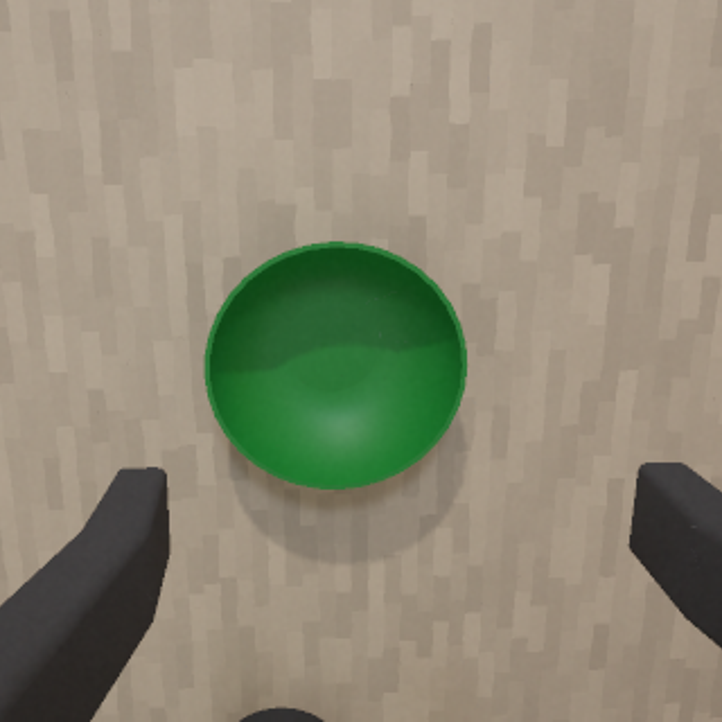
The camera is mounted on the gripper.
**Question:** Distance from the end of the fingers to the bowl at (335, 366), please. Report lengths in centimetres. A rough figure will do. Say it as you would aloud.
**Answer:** Thirty-three centimetres.

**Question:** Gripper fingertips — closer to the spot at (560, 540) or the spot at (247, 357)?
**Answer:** The spot at (247, 357).

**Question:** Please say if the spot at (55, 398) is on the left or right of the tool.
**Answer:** Left.

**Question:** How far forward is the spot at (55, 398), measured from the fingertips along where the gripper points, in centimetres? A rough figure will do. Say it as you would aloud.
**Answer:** Thirty-three centimetres.

